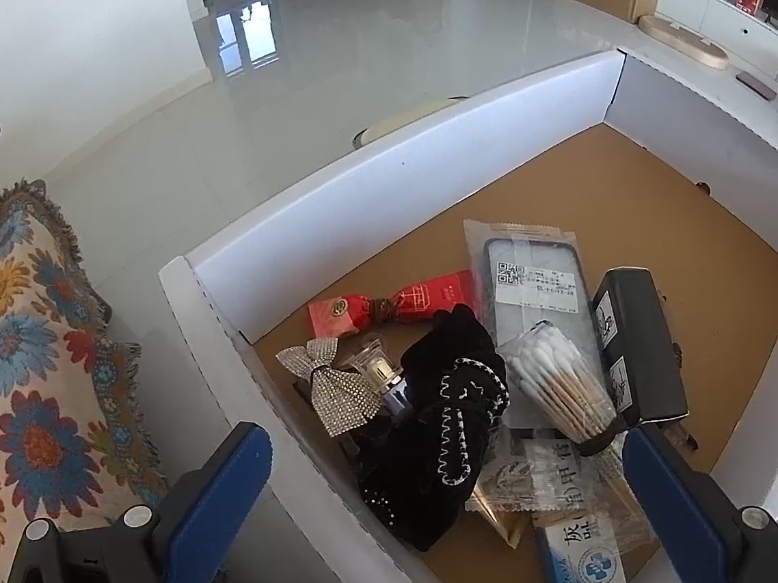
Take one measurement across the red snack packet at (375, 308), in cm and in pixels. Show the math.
Actual size ≈ 11.0 cm
Edges: (311, 322), (472, 289)
Apparent size = √((472 − 311)² + (322 − 289)²) = 164 px
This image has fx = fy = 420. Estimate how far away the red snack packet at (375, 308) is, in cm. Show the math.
Distance from the camera = focal length × actual size / apparent size = 420 × 11.0 / 164 = 28.2 cm
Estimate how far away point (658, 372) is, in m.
0.22
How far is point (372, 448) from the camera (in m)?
0.21
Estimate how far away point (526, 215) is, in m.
0.35
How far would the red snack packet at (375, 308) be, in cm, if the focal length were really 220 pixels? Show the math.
Distance from the camera = focal length × actual size / apparent size = 220 × 11.0 / 164 = 14.8 cm
